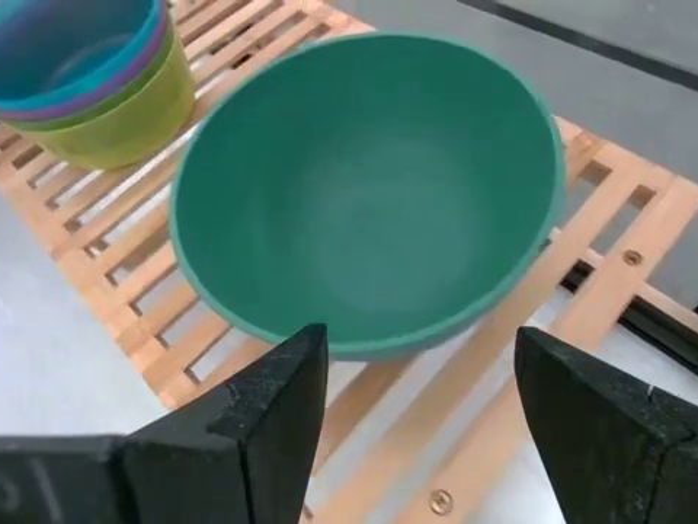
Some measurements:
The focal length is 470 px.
- the spot at pixel (285,499) camera range: 76 millimeters
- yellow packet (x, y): not visible
- the dark teal bowl at pixel (368,189) depth value: 245 millimeters
- less depth (the spot at pixel (109,217) vs the spot at pixel (341,99)): the spot at pixel (341,99)
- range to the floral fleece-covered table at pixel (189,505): no floral fleece-covered table in view
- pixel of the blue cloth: not visible
